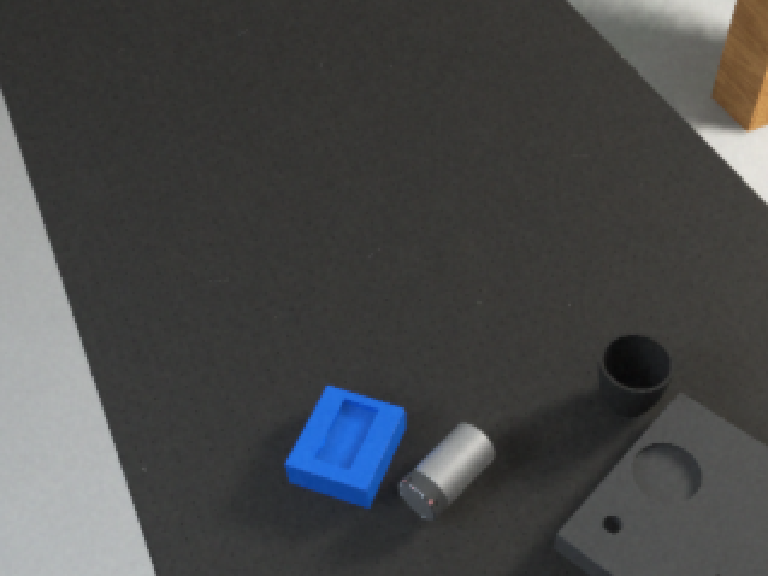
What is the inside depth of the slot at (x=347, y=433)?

~0.6 cm

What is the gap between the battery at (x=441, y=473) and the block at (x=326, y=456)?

~1.6 cm

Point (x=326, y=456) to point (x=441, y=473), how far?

~8.1 cm

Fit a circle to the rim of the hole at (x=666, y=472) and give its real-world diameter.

~4.6 cm

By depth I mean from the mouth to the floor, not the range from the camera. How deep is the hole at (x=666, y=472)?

~0.5 cm

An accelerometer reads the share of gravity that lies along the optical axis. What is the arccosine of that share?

~41 degrees

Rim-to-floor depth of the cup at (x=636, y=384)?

~4.3 cm

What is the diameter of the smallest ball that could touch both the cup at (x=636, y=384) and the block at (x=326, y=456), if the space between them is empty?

~13.6 cm

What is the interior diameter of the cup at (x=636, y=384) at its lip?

~4.6 cm

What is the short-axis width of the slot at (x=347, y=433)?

~2.6 cm

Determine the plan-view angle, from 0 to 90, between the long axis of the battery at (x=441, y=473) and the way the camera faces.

~47 degrees

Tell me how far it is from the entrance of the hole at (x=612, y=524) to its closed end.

~0.8 cm

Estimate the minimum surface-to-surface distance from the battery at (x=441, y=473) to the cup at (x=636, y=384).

~8.9 cm

